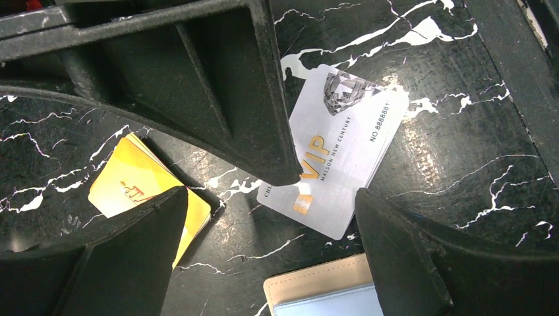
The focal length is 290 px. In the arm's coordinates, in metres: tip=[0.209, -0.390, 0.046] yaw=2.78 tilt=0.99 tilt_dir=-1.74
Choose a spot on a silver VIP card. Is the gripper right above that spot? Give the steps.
Silver VIP card: pixel (348, 112)
Going straight down, the gripper lands at: (283, 192)
Gap right in the image ≈ 0.040 m
Gap up in the image ≈ 0.046 m
Image right, in the arm's axes = (cos(yaw), sin(yaw)) = (cos(2.78), sin(2.78)) = (-0.935, 0.354)
Image up, in the arm's axes = (-sin(yaw), cos(yaw)) = (-0.354, -0.935)
Move = gap right × image right + gap up × image up = 0.040 × (-0.935, 0.354) + 0.046 × (-0.354, -0.935) = (-0.054, -0.029) m
Goal = tip + move = (0.209, -0.390) + (-0.054, -0.029) = (0.155, -0.419) m
Distance to move = √((-0.054)² + (-0.029)²) = 0.061 m
Lined up (within 0.02 m)? 0.061 ≥ 0.02, so no
